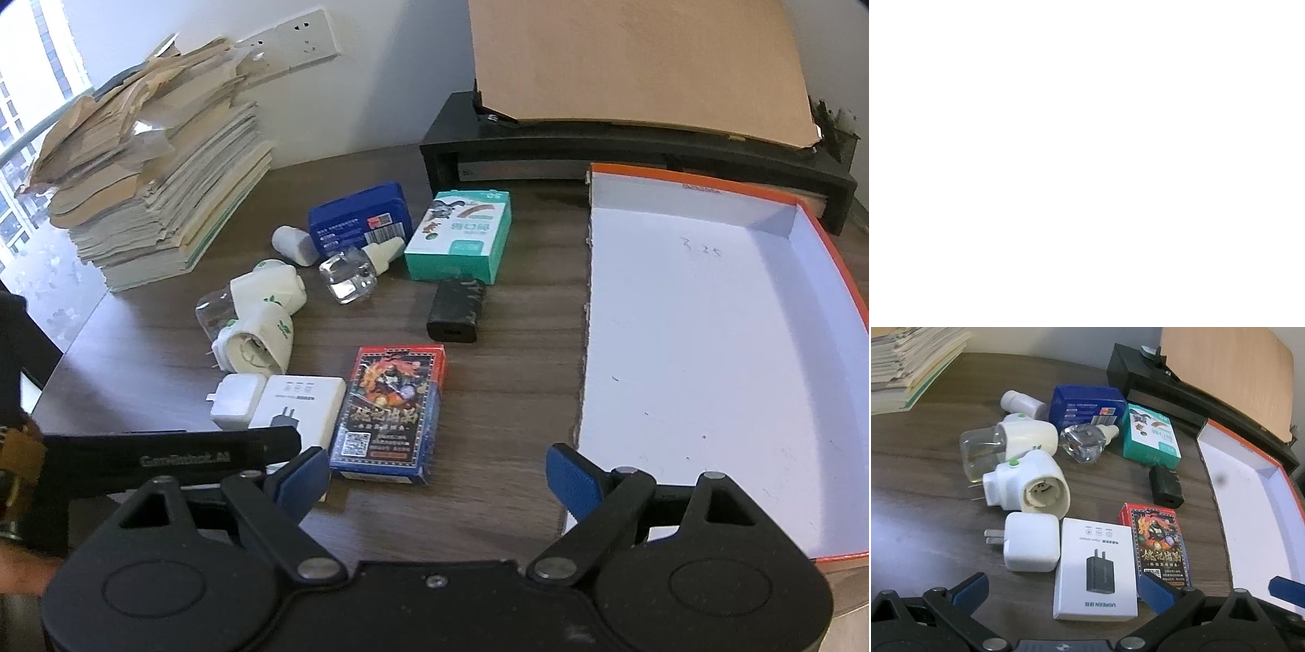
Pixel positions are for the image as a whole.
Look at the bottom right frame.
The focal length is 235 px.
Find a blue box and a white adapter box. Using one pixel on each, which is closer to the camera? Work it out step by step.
Blue box: pixel (1084, 404), depth ≈ 24.5 cm
White adapter box: pixel (1095, 570), depth ≈ 16.8 cm
Depths: 16.8 < 24.5
Answer: white adapter box
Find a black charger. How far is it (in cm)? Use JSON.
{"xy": [1166, 485], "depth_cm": 23.6}
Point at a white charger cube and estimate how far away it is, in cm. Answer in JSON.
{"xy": [1031, 547], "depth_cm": 16.5}
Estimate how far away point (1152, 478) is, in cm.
25.2
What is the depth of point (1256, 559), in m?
0.234
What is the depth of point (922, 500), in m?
0.197
